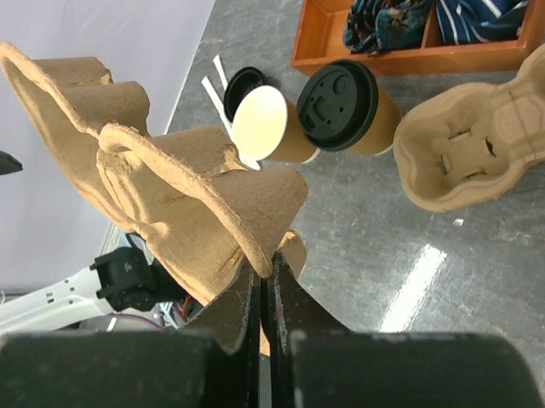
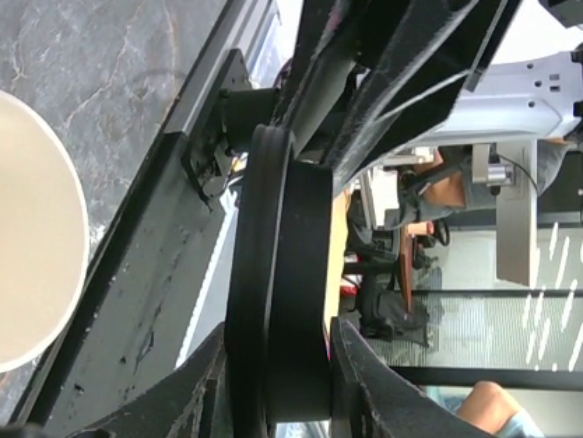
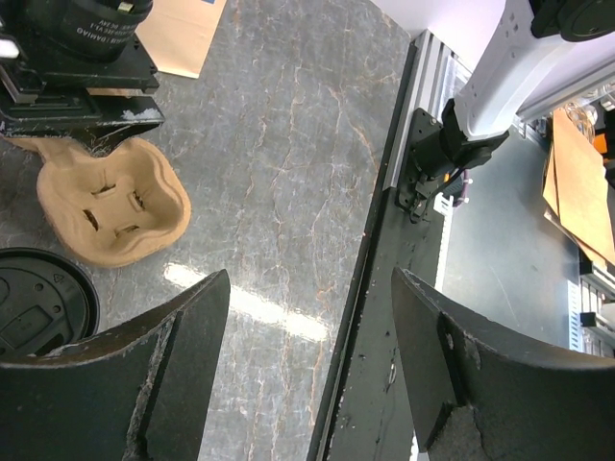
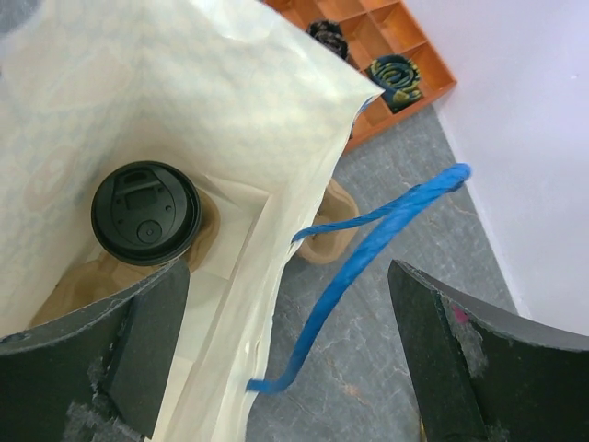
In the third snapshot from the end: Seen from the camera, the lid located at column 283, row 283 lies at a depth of 4.7 in.
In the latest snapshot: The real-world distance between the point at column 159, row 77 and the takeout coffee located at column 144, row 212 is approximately 4.1 in.
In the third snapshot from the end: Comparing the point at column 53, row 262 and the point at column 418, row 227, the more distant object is the point at column 418, row 227.
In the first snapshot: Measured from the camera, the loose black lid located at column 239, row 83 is 23.3 in away.
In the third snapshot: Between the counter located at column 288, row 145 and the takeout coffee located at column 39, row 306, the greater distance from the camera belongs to the counter.
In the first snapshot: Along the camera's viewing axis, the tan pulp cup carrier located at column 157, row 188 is 7.1 in out.
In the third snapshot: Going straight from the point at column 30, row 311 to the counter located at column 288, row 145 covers 13.3 in.
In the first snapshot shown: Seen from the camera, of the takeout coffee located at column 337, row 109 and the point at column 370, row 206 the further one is the point at column 370, row 206.
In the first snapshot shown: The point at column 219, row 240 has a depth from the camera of 7.6 in.
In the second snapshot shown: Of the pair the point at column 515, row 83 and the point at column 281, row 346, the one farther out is the point at column 515, row 83.
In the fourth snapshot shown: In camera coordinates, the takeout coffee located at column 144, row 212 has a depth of 11.3 in.
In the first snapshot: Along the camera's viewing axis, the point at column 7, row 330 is 19.3 in out.
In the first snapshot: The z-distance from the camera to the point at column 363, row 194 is 17.7 in.
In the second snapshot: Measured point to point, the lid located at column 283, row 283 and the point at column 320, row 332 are 0.5 in apart.
